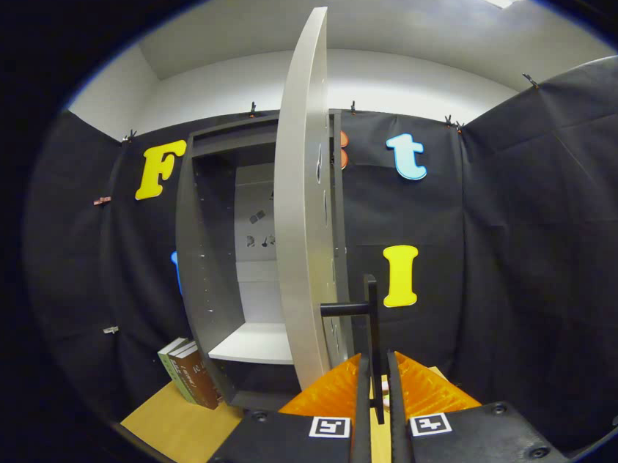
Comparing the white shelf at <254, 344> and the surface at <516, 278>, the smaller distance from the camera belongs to the white shelf at <254, 344>.
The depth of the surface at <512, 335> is 62.0 centimeters.
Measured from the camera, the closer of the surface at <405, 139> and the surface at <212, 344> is the surface at <212, 344>.
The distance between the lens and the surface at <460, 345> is 96.7 centimeters.
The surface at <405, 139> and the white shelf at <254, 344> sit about 116.9 centimeters from each other.
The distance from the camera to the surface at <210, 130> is 52.2 centimeters.
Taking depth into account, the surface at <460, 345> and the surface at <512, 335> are 41.4 centimeters apart.
